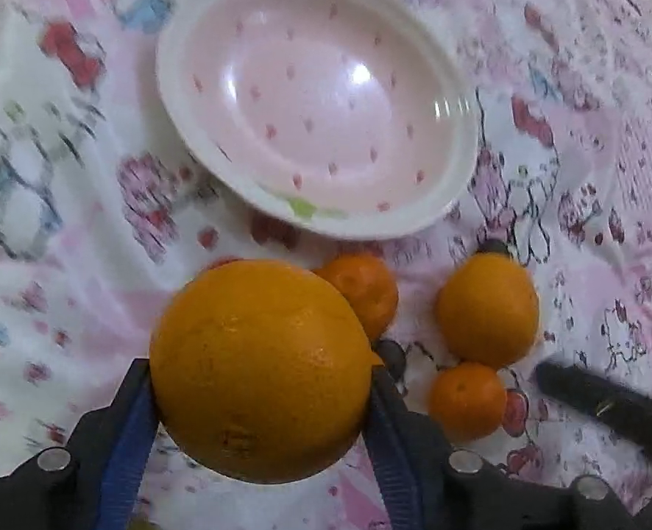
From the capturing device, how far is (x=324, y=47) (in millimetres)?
282

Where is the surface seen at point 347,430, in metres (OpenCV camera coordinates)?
(0.006, 0.039, 0.103)

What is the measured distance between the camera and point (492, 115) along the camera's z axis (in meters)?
0.311

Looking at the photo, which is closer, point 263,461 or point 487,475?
point 487,475

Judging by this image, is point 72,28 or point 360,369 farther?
point 72,28

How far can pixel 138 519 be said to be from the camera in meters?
0.154

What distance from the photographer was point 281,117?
0.835ft

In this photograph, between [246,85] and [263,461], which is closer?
[263,461]

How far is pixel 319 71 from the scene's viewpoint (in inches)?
10.83

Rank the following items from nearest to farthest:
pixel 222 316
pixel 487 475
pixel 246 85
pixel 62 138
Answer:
pixel 487 475 < pixel 222 316 < pixel 62 138 < pixel 246 85

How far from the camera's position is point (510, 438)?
0.237 m

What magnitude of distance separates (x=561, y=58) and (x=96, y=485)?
19.43 inches

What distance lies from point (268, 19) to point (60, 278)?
20.8 centimetres

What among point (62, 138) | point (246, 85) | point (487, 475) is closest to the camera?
point (487, 475)

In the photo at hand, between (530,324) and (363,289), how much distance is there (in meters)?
0.102

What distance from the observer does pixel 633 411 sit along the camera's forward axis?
0.141 metres

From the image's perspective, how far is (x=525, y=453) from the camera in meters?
0.235

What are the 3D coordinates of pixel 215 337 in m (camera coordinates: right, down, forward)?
(-0.024, 0.016, 0.096)

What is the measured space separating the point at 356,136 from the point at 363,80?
0.046m

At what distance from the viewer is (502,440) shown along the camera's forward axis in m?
0.236

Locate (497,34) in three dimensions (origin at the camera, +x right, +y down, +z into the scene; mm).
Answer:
(161, -203, 352)

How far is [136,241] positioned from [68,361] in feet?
0.208

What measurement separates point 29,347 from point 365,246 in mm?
177
